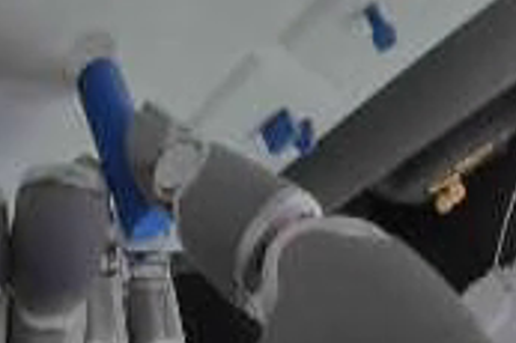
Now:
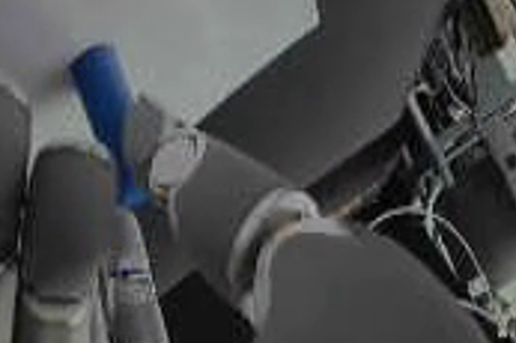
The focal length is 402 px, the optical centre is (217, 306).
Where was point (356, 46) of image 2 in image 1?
out of view
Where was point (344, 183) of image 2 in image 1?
[478, 129]
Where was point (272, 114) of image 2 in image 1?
[475, 43]
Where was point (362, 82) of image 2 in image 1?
out of view
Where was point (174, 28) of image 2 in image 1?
out of view
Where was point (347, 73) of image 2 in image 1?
out of view
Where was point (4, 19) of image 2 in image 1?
out of view
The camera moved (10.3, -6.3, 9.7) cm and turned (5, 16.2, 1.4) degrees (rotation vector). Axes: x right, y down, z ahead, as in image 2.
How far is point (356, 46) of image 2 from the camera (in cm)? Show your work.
Same point in image 1: out of view, so can't triangulate
Estimated depth ≈ 24.8 cm
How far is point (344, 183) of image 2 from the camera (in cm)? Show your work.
Same point in image 1: (478, 129)
Lens distortion: too large to triangulate
Estimated depth ≈ 132.5 cm
